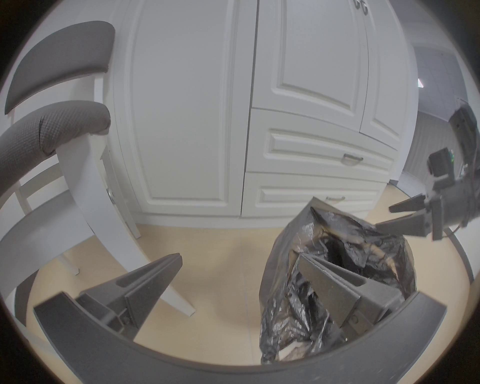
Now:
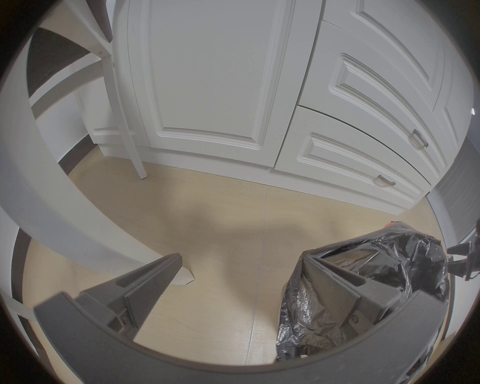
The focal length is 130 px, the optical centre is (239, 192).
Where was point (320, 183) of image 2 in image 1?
[280, 218]
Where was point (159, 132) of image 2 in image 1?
[149, 200]
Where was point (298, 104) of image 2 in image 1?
[245, 171]
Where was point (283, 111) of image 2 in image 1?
[237, 178]
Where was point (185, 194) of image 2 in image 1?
[176, 247]
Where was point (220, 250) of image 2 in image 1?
[212, 285]
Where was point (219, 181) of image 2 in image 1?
[201, 232]
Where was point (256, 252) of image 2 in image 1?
[239, 281]
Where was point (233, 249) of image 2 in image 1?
[221, 283]
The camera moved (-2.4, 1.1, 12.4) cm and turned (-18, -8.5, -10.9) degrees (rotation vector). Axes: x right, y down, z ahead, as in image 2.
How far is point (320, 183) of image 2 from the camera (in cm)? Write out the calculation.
Same point in image 1: (280, 218)
Lens distortion: too large to triangulate
Depth by eye ~ 37.6 cm
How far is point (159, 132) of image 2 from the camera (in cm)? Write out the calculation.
Same point in image 1: (149, 200)
Lens distortion: too large to triangulate
Depth by eye ~ 32.2 cm
